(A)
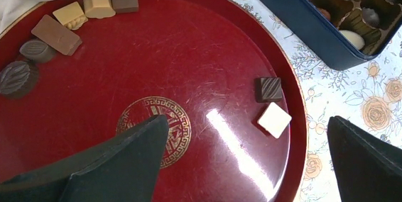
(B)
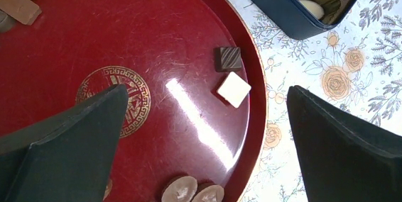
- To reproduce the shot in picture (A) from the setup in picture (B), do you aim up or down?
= up
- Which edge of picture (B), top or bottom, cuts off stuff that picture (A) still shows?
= top
